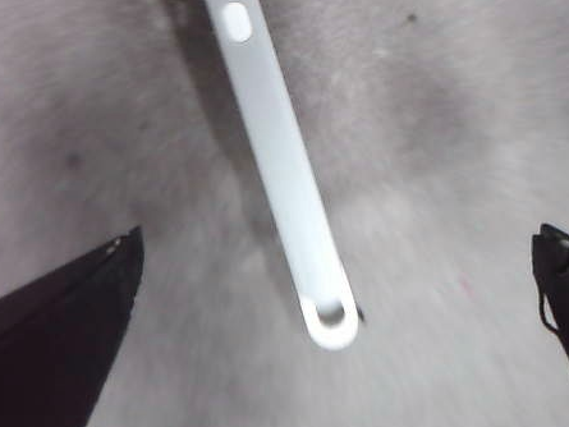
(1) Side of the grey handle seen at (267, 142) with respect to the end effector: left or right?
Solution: Left
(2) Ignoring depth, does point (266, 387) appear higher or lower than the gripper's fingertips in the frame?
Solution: Lower
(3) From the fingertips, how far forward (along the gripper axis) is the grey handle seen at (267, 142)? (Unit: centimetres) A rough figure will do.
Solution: Roughly 9 cm
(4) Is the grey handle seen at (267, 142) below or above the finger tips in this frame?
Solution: Above
